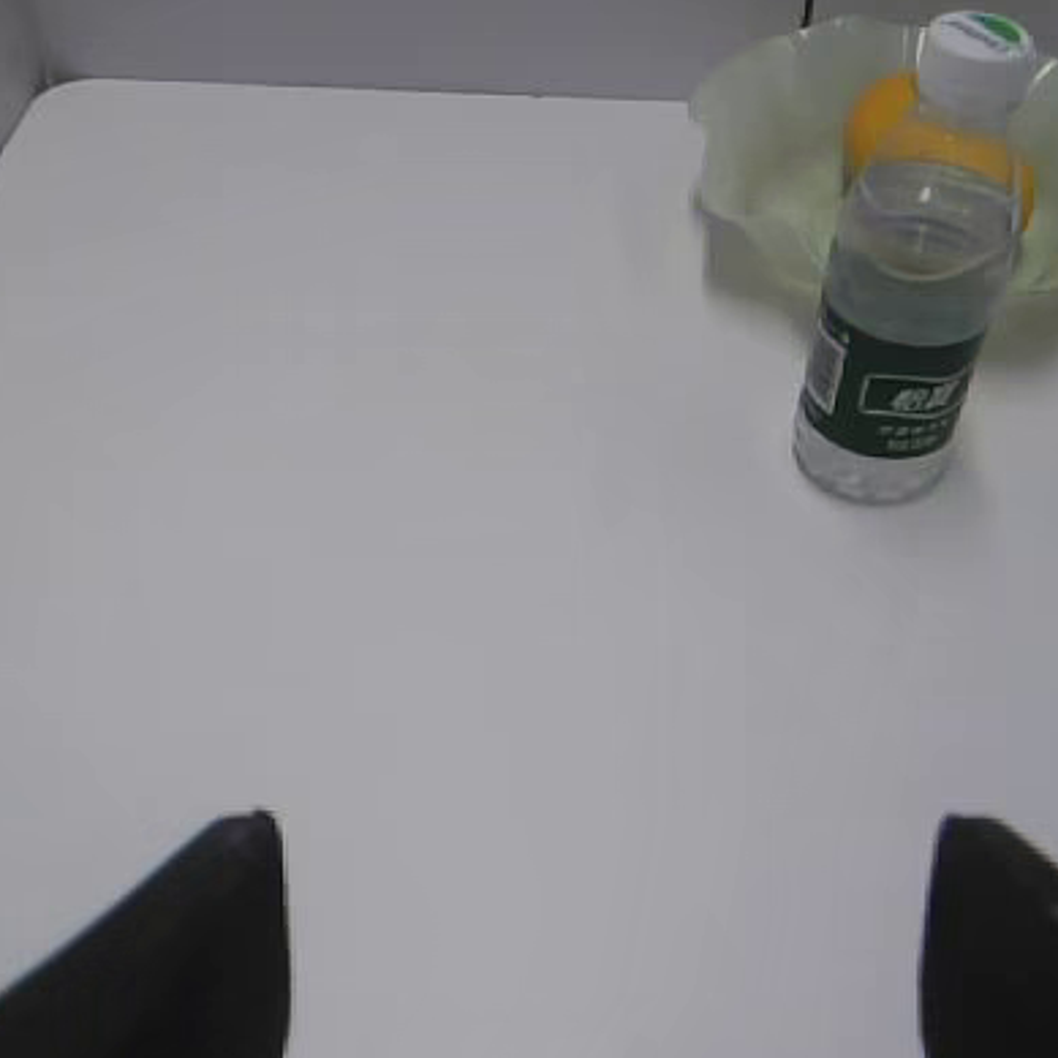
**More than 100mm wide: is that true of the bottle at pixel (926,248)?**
No.

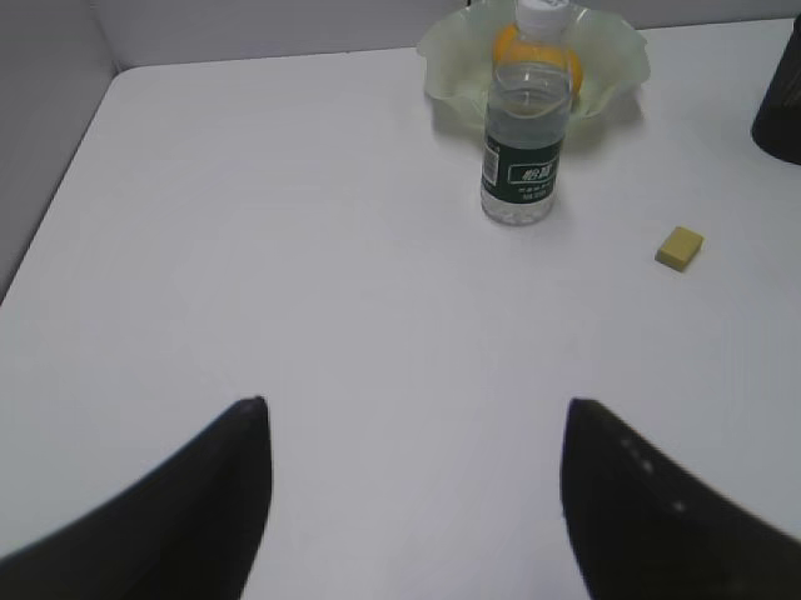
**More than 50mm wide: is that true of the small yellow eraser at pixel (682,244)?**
No.

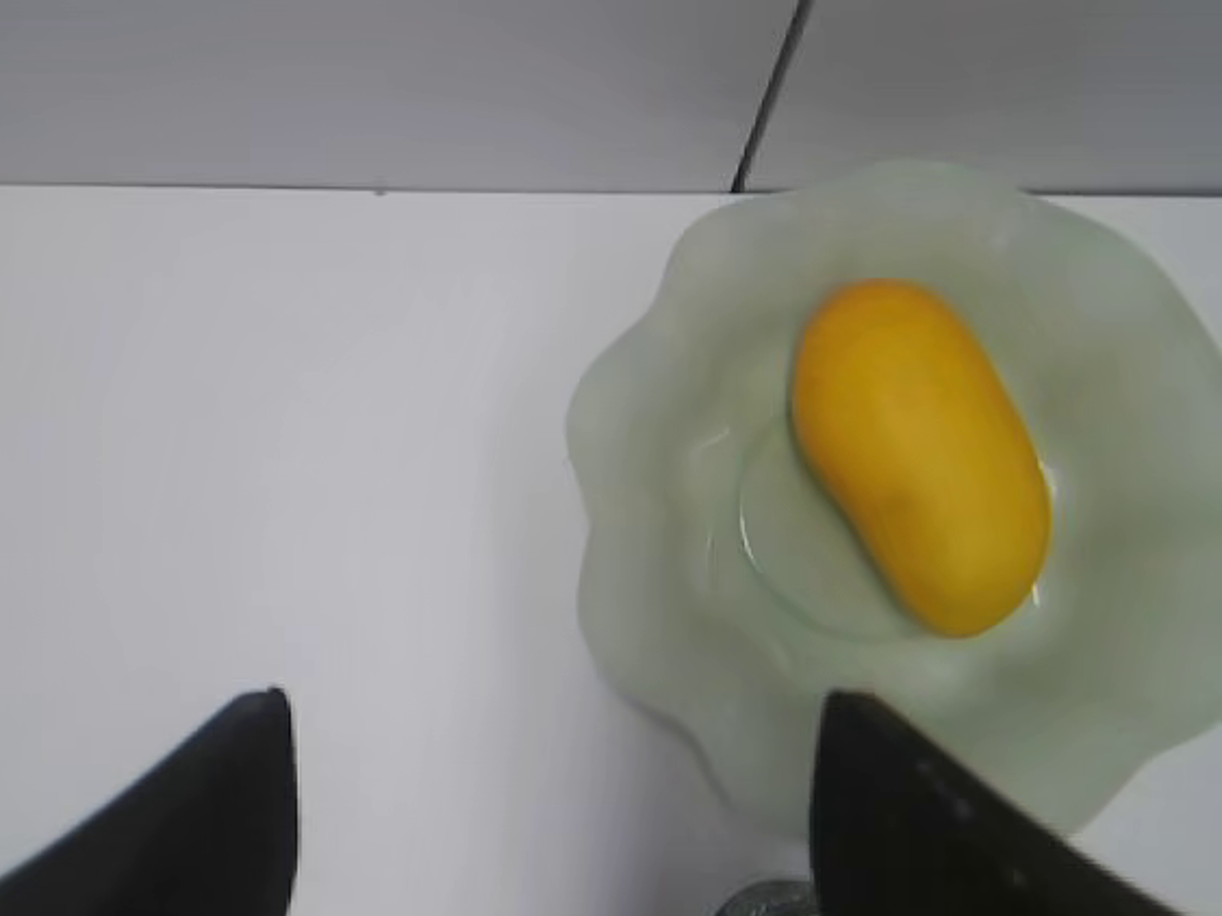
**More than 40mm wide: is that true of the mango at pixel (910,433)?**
Yes.

